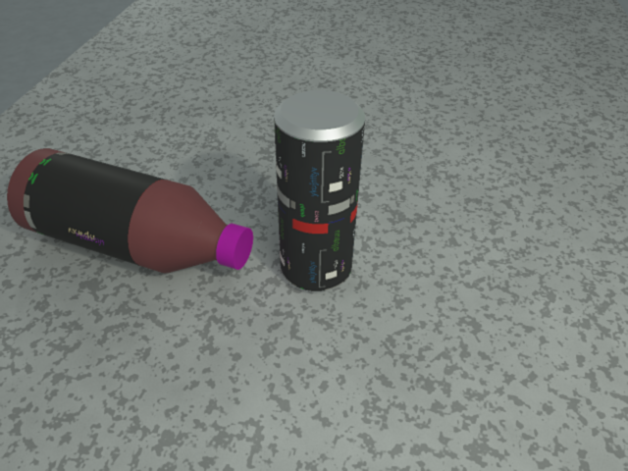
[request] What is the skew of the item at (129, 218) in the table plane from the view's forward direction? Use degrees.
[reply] 69 deg.
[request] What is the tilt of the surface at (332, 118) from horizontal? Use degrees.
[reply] 0 deg.
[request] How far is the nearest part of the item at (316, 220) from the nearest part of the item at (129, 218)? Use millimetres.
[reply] 18 mm.
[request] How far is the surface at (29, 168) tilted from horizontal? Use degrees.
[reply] 19 deg.
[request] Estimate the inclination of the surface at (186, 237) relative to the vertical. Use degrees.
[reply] 33 deg.
